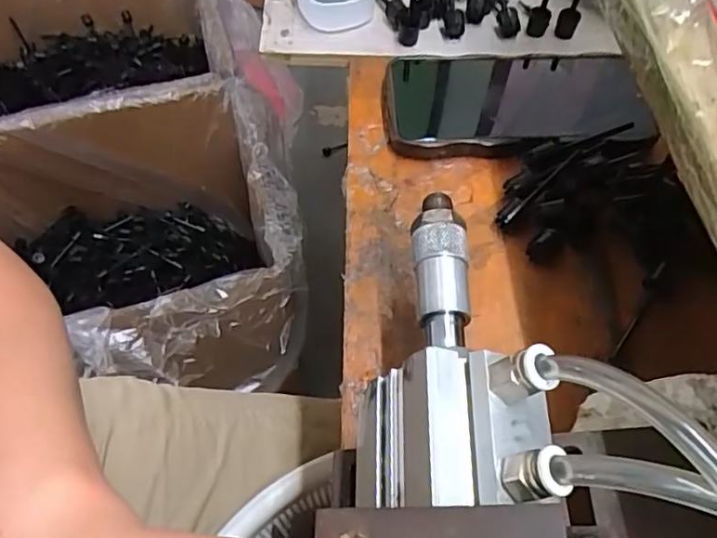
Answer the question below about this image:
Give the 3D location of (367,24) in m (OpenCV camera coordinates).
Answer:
(0.006, -0.176, 0.424)

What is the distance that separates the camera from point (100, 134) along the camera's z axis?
0.763 meters

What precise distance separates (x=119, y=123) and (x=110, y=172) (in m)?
0.084

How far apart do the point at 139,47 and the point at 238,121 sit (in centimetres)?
32.0

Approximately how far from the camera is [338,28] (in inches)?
16.73

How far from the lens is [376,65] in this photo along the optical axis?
1.325 ft

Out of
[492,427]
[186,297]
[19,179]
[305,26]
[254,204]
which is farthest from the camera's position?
[19,179]

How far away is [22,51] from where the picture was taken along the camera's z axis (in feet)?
3.177

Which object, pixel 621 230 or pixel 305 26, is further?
pixel 305 26

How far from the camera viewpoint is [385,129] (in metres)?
0.371

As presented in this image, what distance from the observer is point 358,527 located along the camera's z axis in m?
0.166

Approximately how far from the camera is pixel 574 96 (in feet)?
1.579

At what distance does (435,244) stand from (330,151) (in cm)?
106.2

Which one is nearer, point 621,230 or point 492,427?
point 492,427

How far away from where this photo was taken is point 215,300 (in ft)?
1.960

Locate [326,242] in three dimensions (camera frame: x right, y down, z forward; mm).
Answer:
(-73, -59, 1308)

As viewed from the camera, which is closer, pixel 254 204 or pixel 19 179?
pixel 254 204

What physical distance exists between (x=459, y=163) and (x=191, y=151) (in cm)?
55.0

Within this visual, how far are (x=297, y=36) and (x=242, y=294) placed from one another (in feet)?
0.907

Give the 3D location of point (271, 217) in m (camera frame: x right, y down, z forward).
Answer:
(-0.099, -0.057, 0.658)

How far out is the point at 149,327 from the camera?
1.976 ft

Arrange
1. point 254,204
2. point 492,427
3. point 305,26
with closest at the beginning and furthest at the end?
point 492,427 → point 305,26 → point 254,204

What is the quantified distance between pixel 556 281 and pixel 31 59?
3.228ft
